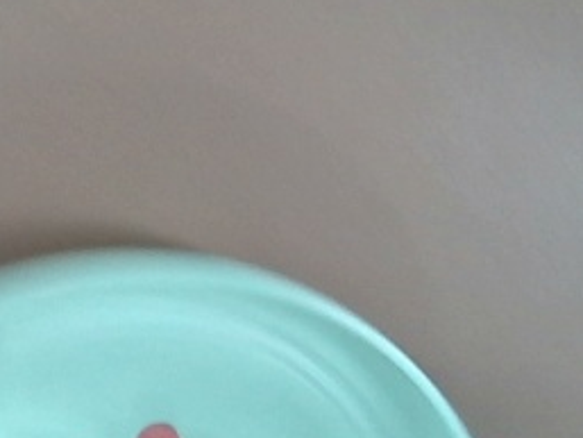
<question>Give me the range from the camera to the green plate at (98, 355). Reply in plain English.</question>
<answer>The depth is 21.1 cm.</answer>
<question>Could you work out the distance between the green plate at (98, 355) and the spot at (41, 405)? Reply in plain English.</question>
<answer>The distance is about 1.9 cm.</answer>
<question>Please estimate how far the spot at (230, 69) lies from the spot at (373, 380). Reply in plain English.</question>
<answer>Approximately 8.5 cm.</answer>
